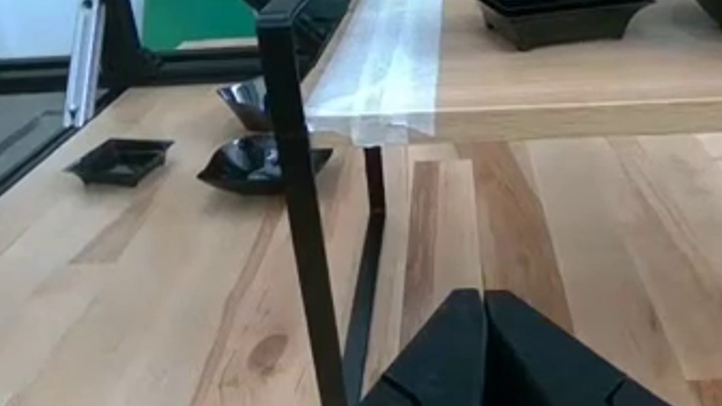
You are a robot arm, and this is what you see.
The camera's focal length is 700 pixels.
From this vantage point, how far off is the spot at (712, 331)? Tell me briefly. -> The spot at (712, 331) appears at a camera distance of 333 millimetres.
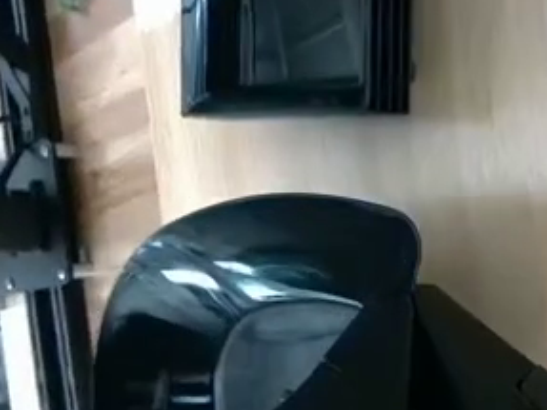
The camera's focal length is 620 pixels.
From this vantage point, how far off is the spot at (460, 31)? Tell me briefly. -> The spot at (460, 31) appears at a camera distance of 142 millimetres.
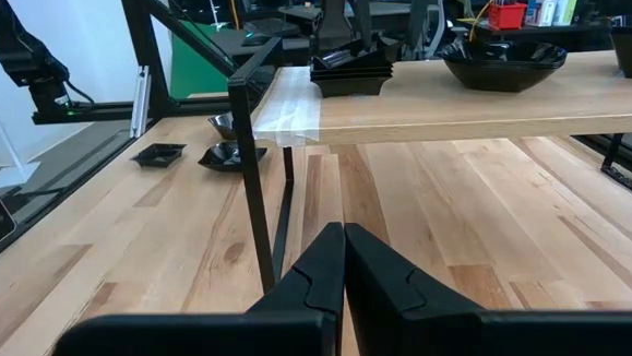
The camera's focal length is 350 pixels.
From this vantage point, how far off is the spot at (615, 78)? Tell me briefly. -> The spot at (615, 78) appears at a camera distance of 282 millimetres.
